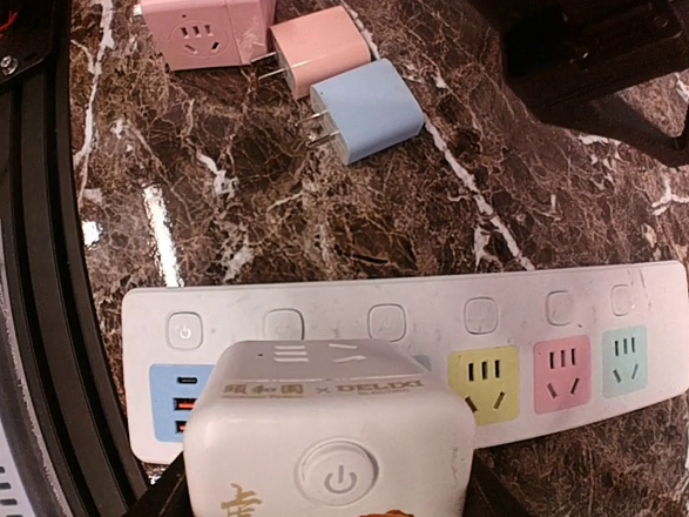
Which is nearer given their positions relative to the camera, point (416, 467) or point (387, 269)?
point (416, 467)

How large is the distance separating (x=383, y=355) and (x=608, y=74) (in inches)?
3.46

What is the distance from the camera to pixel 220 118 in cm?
20.2

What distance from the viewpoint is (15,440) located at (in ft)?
0.528

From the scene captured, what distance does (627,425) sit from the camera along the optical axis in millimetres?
193

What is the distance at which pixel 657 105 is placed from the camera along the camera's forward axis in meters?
0.231

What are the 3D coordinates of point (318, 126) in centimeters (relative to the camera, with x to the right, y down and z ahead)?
(-1.3, -7.0, 20.5)

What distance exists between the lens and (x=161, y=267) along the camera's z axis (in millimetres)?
187

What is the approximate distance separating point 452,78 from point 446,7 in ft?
0.197

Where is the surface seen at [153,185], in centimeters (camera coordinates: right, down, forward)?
(-10.0, -3.9, 19.3)

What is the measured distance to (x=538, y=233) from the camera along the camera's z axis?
0.205m

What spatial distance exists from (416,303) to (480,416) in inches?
2.28

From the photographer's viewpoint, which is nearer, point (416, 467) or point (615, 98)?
point (416, 467)

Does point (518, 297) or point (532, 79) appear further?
point (518, 297)

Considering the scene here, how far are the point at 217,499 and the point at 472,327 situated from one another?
130 mm

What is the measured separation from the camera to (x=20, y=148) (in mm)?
189

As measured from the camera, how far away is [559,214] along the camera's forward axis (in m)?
0.208

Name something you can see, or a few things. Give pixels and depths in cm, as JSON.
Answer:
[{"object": "white power strip", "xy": [458, 319], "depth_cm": 16.5}, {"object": "plug", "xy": [335, 460], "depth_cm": 6.4}]
